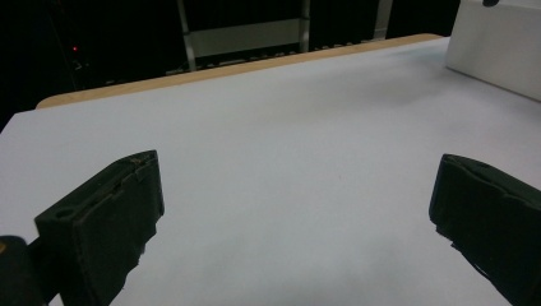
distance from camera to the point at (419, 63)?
44.2 cm
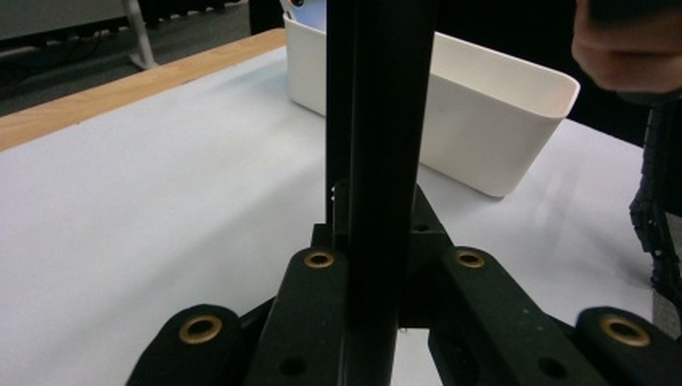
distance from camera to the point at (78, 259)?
23.8 cm
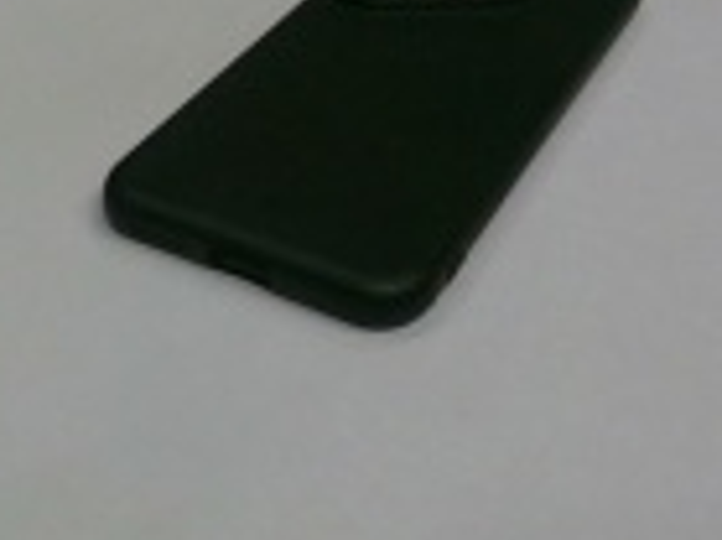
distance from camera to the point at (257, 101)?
27.1 cm
